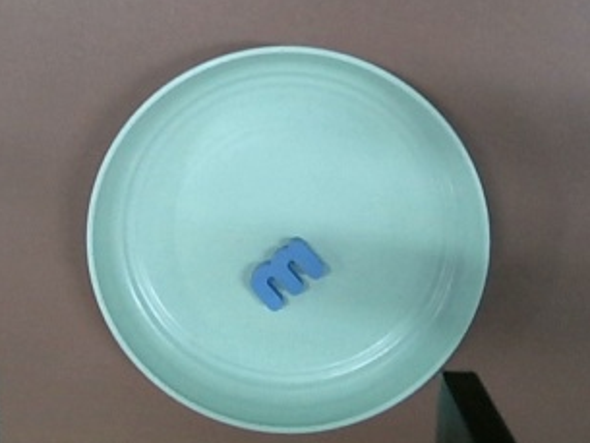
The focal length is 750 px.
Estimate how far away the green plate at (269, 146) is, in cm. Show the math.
True span ~ 19.8 cm
Edges: (88, 238), (488, 238)
Span in pixels = 488 - 88 = 400 px
Distance = focal length * true span / span in pixels = 750 * 19.8 / 400 = 37.1 cm
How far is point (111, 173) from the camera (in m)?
0.371
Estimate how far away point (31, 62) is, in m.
0.387
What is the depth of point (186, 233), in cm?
39.5
